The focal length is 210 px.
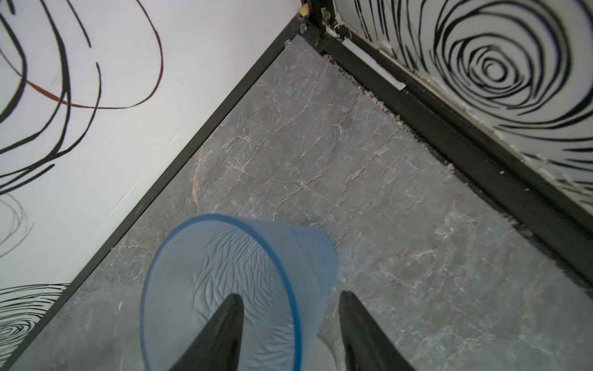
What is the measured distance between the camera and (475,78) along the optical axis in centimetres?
18.1

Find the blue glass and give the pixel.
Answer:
[225, 273]

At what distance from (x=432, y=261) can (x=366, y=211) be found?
0.064 m

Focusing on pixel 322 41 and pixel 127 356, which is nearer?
pixel 322 41

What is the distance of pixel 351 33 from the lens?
283mm

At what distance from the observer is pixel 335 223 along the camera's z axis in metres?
0.208

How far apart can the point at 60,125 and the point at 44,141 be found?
0.083 feet

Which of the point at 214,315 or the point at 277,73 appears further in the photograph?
the point at 277,73

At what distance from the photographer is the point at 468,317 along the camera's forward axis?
16.1 centimetres

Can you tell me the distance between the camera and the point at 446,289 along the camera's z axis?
0.551ft

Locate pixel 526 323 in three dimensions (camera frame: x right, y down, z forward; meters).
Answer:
(0.170, 0.093, 0.149)

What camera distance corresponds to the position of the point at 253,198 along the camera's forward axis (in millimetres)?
248

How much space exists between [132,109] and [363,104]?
10.42 inches

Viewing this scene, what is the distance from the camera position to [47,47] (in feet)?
0.576

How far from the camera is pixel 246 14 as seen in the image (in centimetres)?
24.4

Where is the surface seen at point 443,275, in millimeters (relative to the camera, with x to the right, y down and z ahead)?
(126, 70, 170)

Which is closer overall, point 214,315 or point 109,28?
point 214,315

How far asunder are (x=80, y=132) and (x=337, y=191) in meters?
0.292
